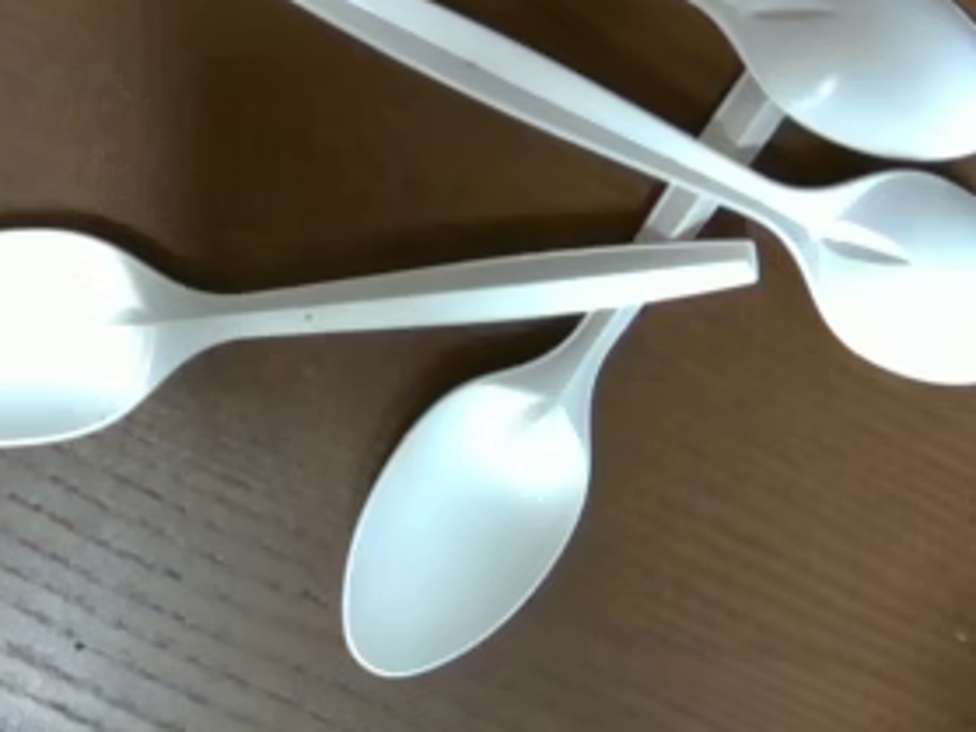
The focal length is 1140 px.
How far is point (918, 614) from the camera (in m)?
0.235
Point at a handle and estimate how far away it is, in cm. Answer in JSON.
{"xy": [554, 285], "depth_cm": 20.7}
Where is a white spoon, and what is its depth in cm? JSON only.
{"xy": [1, 341], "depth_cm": 19.7}
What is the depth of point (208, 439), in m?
0.214
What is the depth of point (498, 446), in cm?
21.1
